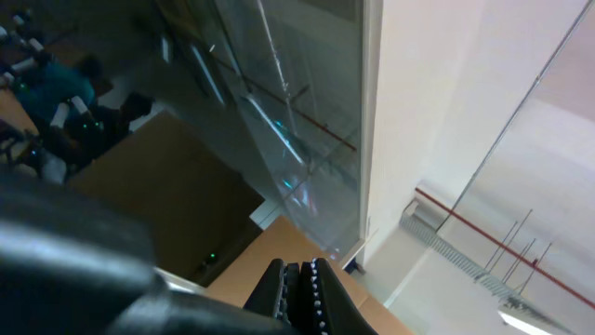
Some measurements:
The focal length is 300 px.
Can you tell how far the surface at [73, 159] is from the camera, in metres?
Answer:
The camera is 2.08 meters from the surface at [73, 159].
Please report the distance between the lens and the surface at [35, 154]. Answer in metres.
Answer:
Depth: 2.06 meters.
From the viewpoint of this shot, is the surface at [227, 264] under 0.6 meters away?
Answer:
no
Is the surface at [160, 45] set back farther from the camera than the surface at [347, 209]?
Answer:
no
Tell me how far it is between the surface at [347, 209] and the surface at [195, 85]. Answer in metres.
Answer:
Around 2.21 meters.
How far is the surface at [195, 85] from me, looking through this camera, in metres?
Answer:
I'd estimate 3.26 meters.
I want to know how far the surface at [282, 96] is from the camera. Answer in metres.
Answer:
Its depth is about 3.26 meters.
